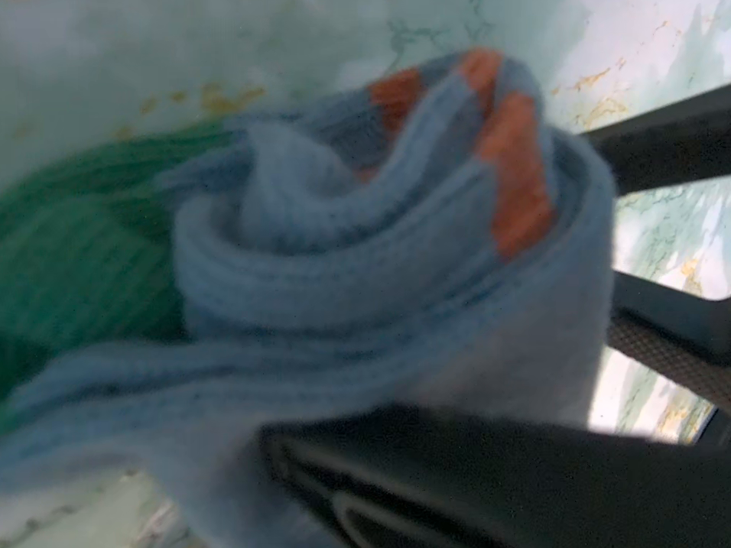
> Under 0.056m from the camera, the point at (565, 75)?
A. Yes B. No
B
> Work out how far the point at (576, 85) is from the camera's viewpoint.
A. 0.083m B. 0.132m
B
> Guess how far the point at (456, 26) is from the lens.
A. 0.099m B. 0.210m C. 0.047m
A
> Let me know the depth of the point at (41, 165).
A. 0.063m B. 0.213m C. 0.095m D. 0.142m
A
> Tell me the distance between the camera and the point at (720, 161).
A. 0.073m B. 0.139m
A
